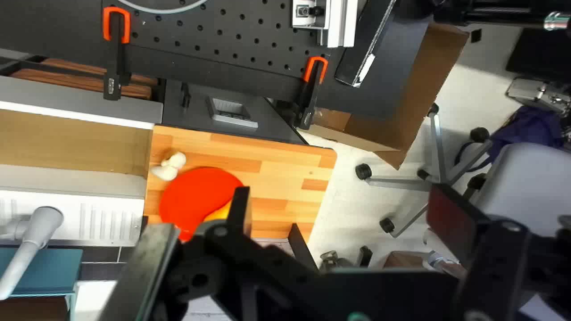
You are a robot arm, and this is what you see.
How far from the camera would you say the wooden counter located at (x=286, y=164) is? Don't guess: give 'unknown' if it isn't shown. 27.6 inches
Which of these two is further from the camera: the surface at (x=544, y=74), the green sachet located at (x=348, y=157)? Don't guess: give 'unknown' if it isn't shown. unknown
